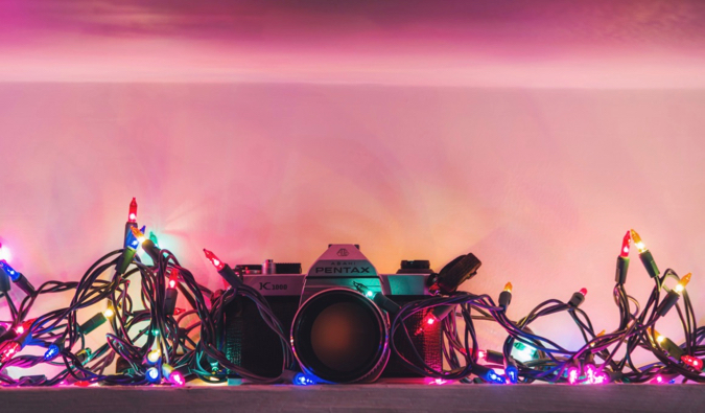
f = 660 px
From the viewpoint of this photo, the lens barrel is forty-one centimetres away.
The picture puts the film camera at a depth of forty-one centimetres.
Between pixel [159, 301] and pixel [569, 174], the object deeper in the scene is pixel [569, 174].
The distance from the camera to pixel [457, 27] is fifty-two centimetres.
